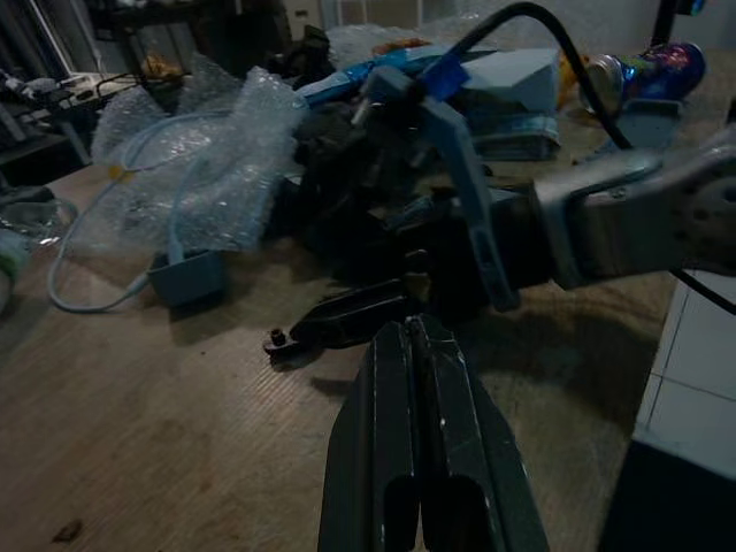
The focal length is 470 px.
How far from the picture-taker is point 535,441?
7.93 inches

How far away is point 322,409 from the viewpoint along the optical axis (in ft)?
0.757

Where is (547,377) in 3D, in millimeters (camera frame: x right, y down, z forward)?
(84, 49, 227)

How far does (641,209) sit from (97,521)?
0.265 meters

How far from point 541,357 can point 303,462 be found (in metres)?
0.127

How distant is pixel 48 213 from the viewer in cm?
41.7

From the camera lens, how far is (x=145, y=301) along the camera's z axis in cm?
33.0

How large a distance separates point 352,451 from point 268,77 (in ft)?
1.132

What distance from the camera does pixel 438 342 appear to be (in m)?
0.086

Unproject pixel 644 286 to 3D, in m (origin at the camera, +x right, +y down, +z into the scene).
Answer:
(0.156, 0.007, 0.271)

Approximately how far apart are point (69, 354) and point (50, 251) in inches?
5.90

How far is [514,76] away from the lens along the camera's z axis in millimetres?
429

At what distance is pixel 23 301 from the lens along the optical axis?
1.155ft

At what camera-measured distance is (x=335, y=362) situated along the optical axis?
10.04 inches

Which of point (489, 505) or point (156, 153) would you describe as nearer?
point (489, 505)

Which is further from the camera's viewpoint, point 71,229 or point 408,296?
point 71,229

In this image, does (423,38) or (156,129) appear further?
(423,38)
